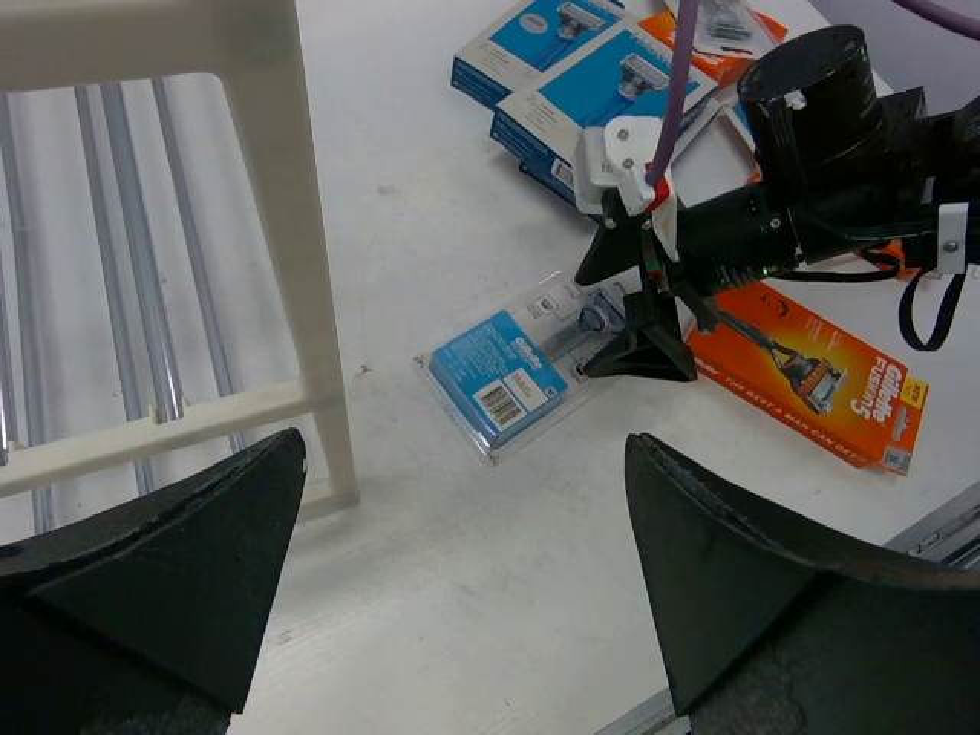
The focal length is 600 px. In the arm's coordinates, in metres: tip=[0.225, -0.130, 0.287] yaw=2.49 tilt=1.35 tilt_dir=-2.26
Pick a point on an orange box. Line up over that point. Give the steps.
Orange box: at (849, 397)
Spot straight below the gripper: (413, 584)
Gap right in the picture ≈ 0.339 m
Gap up in the picture ≈ 0.149 m
Picture right, in the arm's axes = (cos(yaw), sin(yaw)) = (cos(2.49), sin(2.49)) = (-0.795, 0.606)
Picture up, in the arm's axes = (-sin(yaw), cos(yaw)) = (-0.606, -0.795)
Move = gap right · picture right + gap up · picture up = 0.339 · (-0.795, 0.606) + 0.149 · (-0.606, -0.795) = (-0.360, 0.087) m
Target = tip + move = (0.225, -0.130) + (-0.360, 0.087) = (-0.135, -0.043) m
Distance to move = √((-0.360)² + 0.087²) = 0.370 m
Lined up to begin with (within 0.02 m)? 0.370 ≥ 0.02, so no
